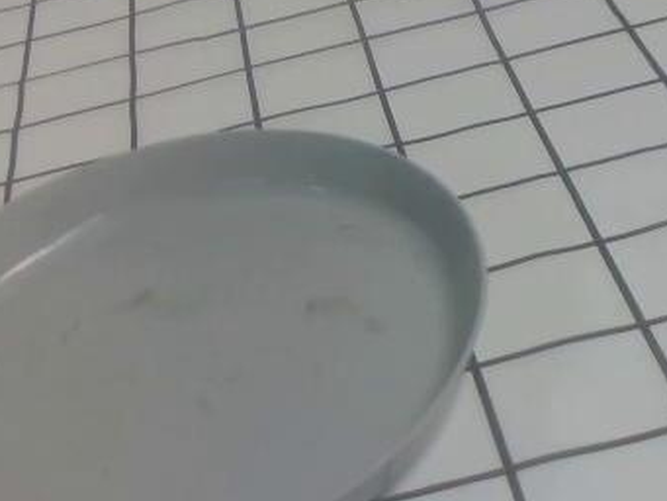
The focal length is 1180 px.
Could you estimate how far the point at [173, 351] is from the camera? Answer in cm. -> approx. 36.0 centimetres
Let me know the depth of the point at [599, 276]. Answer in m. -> approx. 0.349 metres
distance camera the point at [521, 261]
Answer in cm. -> approx. 36.2 centimetres
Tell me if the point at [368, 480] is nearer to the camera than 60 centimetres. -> yes
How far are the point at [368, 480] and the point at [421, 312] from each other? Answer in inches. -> approx. 2.9 inches
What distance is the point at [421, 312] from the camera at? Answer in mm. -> approx. 348 millimetres
